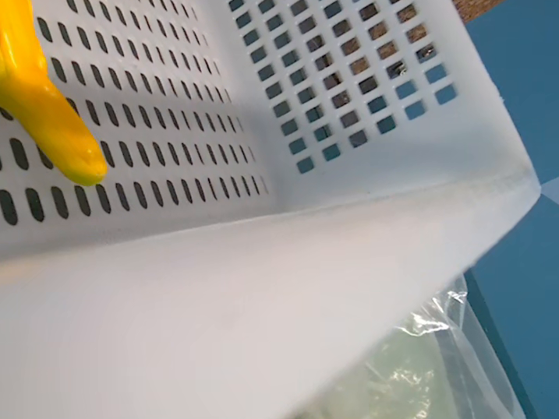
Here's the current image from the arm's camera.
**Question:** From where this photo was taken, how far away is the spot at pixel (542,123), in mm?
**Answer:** 557

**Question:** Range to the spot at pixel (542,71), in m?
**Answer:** 0.554

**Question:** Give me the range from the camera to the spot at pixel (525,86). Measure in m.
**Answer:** 0.558

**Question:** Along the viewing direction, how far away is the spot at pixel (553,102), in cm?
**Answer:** 55.3

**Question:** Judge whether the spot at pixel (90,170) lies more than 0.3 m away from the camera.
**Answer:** No.

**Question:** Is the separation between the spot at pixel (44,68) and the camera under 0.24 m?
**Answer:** Yes.

